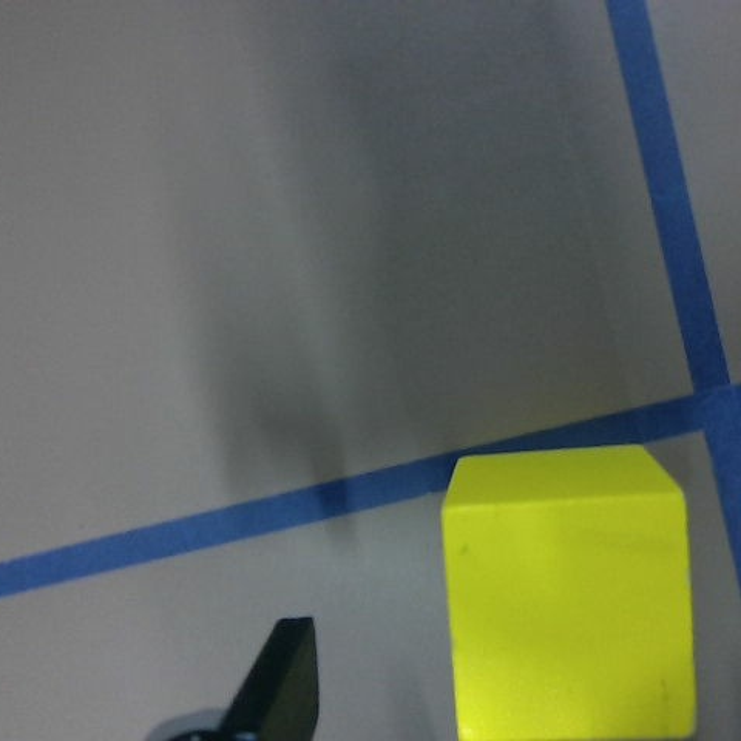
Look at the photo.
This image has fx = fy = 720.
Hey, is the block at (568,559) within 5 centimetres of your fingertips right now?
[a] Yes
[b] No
a
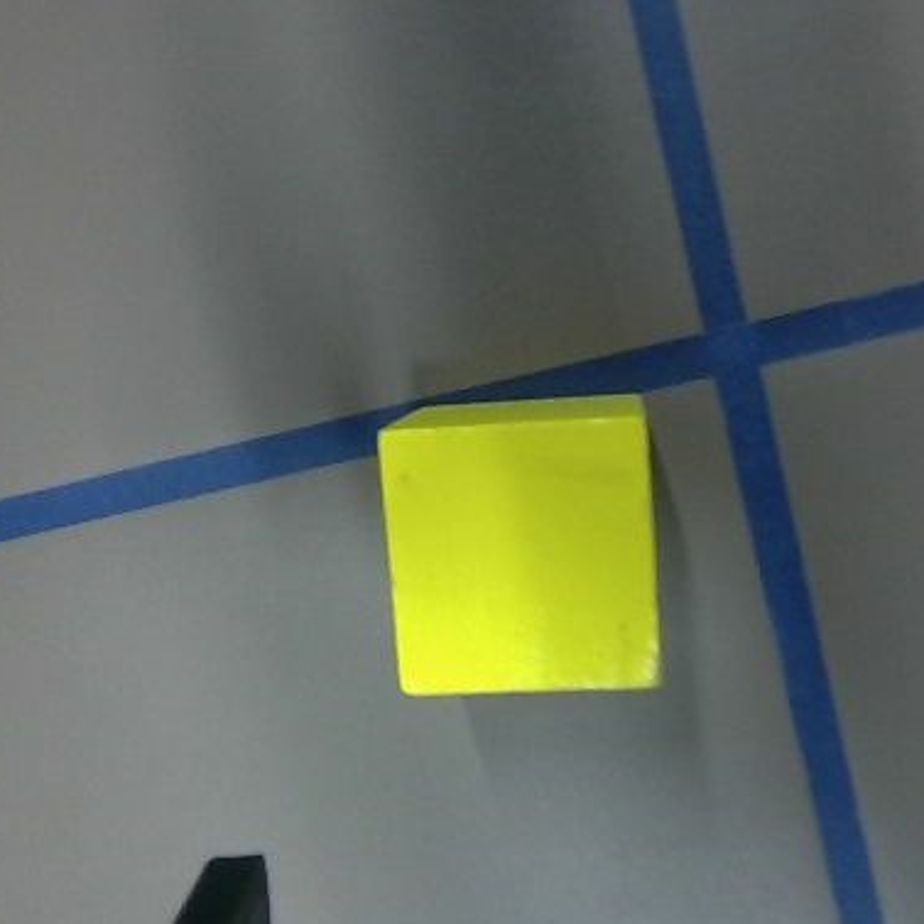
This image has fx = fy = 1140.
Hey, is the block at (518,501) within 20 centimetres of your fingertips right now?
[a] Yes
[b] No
a
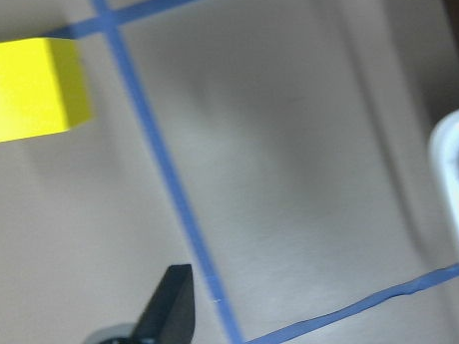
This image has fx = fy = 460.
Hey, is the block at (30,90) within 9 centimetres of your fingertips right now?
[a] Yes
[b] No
b
